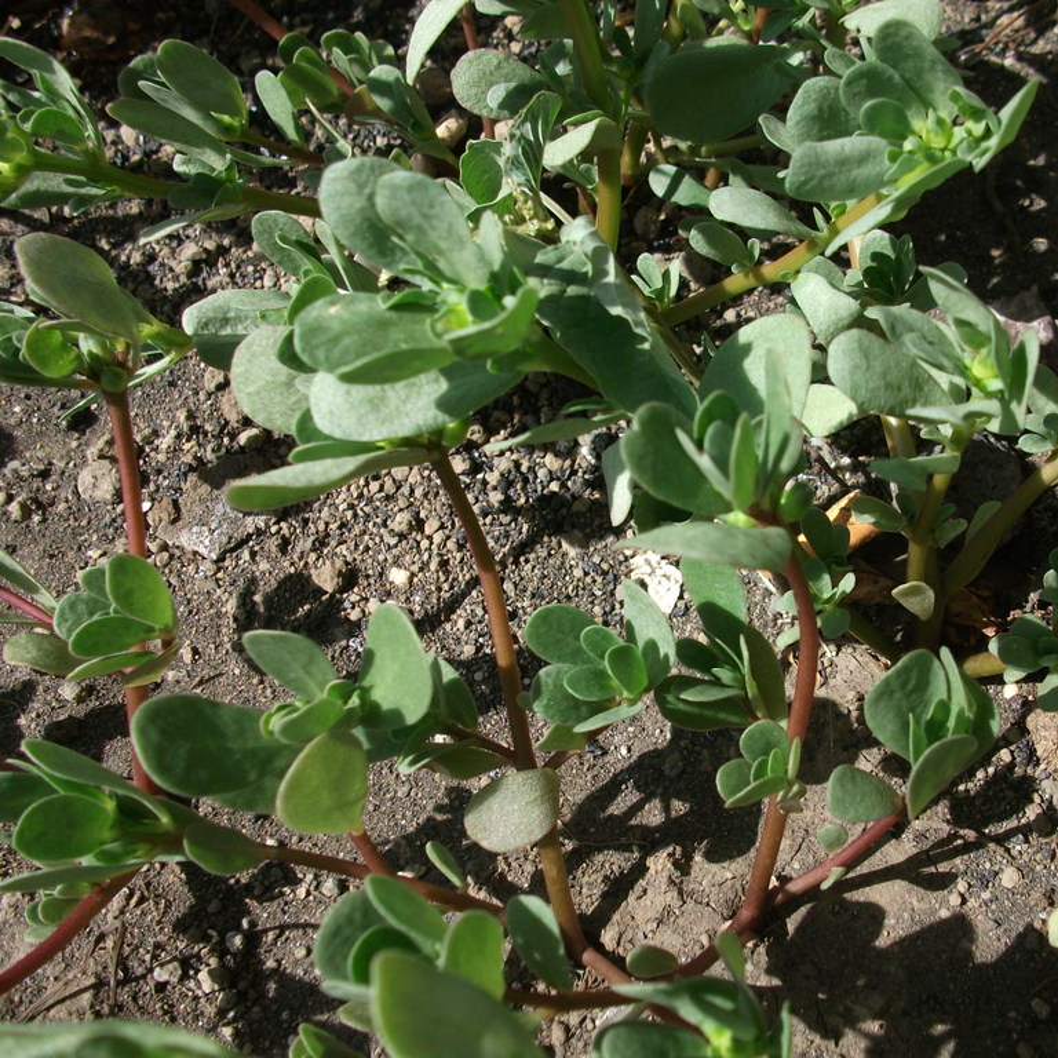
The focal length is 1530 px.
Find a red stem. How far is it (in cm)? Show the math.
Position in the image: (134, 536)
Edges: (123, 390), (149, 794)
Apparent size = √((149 - 123)² + (794 - 390)²) = 405 px
True size ≈ 4.9 cm
Distance from the camera = focal length · true size / apparent size = 1530 · 4.9 / 405 = 18.5 cm
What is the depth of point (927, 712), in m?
0.15
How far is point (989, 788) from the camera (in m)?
0.18
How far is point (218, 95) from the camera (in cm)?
19.2
